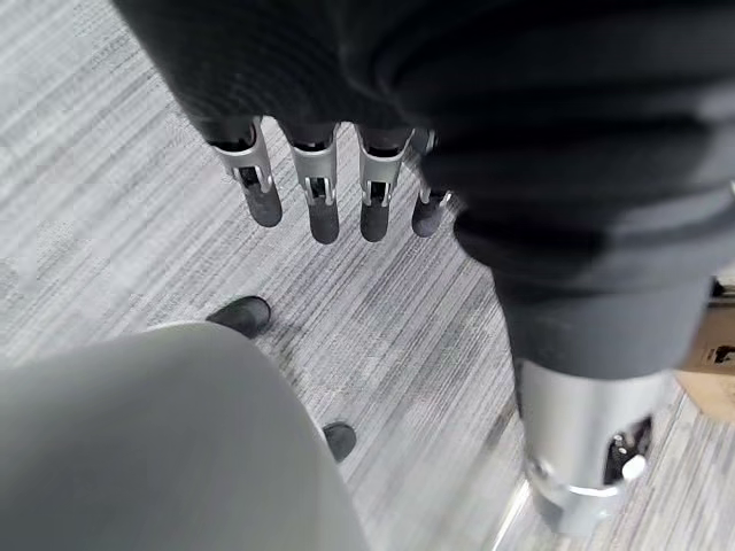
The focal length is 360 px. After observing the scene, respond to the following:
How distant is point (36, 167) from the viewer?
48.2 cm

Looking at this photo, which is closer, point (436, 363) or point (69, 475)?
point (69, 475)

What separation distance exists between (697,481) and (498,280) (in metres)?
1.222

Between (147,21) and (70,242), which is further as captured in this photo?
(70,242)

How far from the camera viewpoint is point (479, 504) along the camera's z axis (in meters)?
0.642

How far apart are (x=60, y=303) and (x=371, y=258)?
44.0 centimetres

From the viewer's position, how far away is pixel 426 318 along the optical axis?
639mm

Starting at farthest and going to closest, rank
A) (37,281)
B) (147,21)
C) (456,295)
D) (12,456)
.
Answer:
(456,295) > (37,281) > (12,456) > (147,21)

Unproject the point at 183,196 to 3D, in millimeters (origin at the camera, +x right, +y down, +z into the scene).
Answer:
(-284, -147, 532)

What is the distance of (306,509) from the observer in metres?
0.157

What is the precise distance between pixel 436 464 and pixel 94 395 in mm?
576

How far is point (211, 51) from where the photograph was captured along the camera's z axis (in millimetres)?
67

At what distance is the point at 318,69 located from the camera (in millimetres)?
68

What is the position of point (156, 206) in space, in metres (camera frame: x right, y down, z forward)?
(-0.316, -0.130, 0.521)

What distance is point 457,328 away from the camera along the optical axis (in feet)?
2.155

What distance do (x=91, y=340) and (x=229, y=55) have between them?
558 mm

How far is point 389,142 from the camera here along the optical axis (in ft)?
0.429

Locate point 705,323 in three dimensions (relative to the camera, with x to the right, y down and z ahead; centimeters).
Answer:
(76.5, 6.3, 83.3)

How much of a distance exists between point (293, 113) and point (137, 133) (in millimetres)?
581

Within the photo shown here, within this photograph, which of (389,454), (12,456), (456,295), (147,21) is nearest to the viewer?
(147,21)

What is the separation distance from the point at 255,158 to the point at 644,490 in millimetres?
1075

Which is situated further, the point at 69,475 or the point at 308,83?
the point at 69,475

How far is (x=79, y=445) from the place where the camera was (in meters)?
0.129
